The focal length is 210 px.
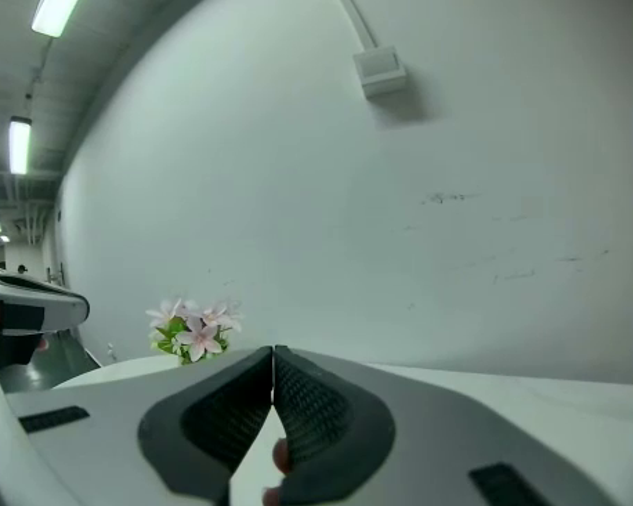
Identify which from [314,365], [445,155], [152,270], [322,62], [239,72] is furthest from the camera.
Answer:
[152,270]

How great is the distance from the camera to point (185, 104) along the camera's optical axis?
1.718 feet

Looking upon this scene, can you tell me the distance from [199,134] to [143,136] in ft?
1.381

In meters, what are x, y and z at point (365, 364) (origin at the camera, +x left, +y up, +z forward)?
(-0.108, -0.232, 0.418)

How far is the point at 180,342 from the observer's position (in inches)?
10.35

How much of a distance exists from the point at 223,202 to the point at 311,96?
33.9 cm

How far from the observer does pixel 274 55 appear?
0.411 metres

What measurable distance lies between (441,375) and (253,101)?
0.729 metres

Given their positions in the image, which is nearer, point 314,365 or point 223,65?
point 314,365

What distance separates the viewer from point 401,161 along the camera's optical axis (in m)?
0.363

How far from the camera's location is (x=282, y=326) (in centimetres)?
47.6

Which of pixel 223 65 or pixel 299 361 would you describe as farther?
pixel 223 65

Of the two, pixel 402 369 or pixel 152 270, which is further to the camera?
pixel 152 270

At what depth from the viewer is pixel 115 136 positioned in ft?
2.399

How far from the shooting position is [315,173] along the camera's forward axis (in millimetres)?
417

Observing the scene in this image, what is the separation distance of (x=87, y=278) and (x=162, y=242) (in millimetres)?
1321

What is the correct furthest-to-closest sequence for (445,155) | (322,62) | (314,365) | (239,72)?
1. (239,72)
2. (322,62)
3. (445,155)
4. (314,365)

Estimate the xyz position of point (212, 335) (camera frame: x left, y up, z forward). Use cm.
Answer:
(16.1, -13.3, 29.3)

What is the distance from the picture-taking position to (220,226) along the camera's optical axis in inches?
20.11

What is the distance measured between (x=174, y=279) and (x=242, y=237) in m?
0.340

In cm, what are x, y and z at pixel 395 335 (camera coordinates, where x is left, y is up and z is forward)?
(-15.8, -15.9, 39.6)

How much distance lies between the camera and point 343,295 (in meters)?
0.423

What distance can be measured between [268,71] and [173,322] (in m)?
0.615
